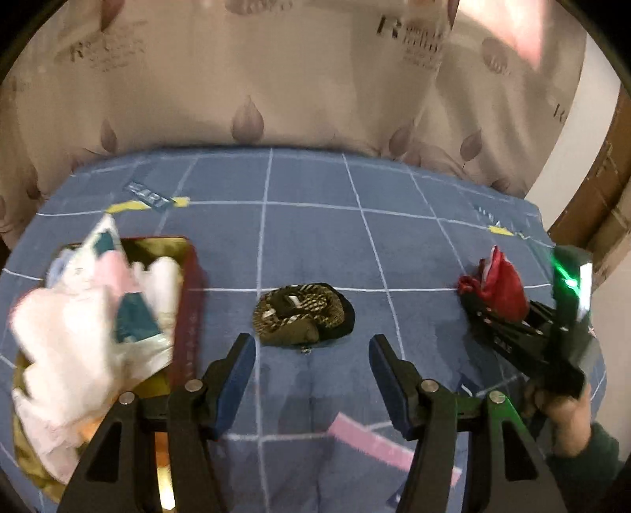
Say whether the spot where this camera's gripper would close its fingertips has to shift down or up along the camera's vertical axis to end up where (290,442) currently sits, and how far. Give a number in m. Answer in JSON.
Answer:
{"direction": "down", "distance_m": 0.080}

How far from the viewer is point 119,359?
102 mm

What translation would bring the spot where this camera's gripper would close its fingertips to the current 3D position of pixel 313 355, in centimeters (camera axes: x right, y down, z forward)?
(0.2, 2.9, 4.8)

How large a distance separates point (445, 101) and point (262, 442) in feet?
1.737

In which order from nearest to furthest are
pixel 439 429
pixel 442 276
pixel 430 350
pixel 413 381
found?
pixel 439 429
pixel 413 381
pixel 430 350
pixel 442 276

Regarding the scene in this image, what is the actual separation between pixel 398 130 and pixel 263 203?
0.271m

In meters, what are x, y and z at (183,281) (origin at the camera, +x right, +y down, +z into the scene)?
(-0.086, 0.007, 0.148)

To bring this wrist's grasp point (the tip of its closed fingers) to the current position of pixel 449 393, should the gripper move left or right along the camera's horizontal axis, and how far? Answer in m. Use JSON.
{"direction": "right", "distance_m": 0.047}

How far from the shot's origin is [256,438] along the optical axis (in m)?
0.132

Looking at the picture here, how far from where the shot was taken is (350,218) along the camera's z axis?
0.939 ft

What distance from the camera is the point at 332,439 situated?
5.46 inches

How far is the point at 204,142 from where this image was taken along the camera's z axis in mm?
332

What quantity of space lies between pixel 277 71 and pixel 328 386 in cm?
39.6

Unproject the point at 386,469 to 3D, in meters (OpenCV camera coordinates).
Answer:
(0.055, 0.144, 0.126)

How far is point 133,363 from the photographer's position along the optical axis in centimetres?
11.5

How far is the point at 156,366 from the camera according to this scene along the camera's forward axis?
0.125 m

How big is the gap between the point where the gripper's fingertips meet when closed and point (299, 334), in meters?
0.038

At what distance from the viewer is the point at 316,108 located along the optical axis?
1.045 feet

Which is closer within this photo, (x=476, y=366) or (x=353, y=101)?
(x=476, y=366)

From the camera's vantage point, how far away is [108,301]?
0.114 meters

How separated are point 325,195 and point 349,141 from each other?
148mm

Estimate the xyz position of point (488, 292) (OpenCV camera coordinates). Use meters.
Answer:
(0.186, 0.022, 0.204)

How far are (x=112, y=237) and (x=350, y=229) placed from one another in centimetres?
24.2

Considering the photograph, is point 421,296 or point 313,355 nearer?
point 313,355

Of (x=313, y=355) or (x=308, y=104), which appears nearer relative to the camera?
(x=313, y=355)

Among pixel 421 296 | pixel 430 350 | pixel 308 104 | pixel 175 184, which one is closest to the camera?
pixel 430 350
